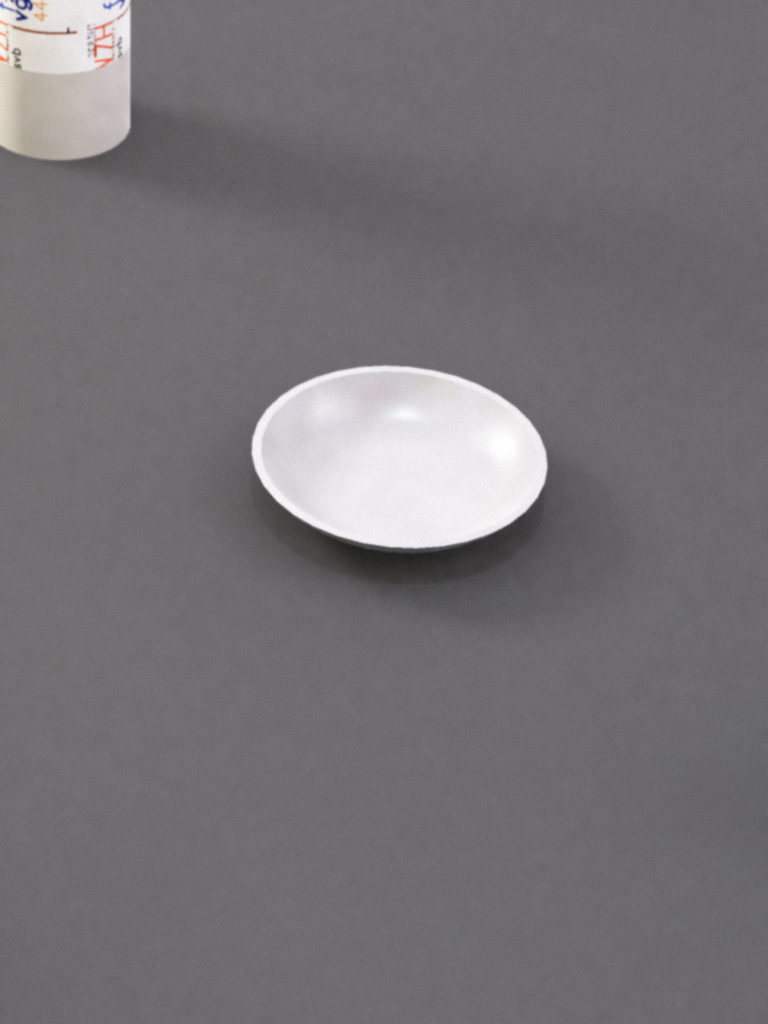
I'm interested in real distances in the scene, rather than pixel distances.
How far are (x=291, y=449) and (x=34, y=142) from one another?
0.229 m

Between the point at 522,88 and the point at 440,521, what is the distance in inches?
12.40

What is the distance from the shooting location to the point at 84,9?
92.7cm

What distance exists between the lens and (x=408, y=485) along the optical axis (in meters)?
0.807

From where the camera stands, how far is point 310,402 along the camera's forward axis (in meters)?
0.823

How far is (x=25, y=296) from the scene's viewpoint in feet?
2.912

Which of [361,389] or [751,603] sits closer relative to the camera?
[751,603]

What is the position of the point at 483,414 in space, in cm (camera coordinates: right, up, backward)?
(3.5, 3.4, -82.6)

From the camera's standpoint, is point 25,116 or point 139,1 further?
point 139,1

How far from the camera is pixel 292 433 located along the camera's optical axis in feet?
2.672

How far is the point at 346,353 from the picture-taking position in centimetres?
87.3

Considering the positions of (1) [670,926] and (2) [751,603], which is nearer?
(1) [670,926]

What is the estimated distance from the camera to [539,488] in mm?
787

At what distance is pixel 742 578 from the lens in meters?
0.786

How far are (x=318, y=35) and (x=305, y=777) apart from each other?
470 millimetres

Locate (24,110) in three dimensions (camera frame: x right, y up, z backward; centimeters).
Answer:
(-14.7, 16.4, -95.3)

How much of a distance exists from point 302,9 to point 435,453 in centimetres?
34.2
